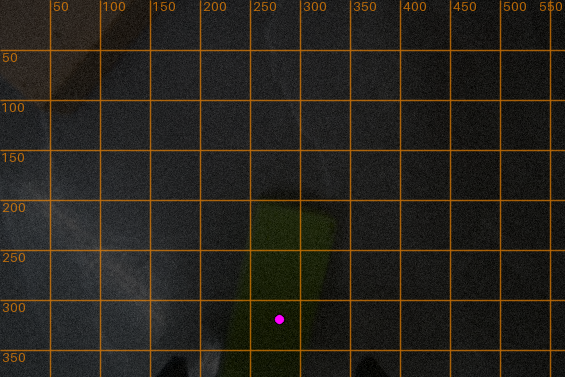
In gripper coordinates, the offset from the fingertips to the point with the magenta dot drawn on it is 0.3 cm right, 1.4 cm up and 0.7 cm forward.
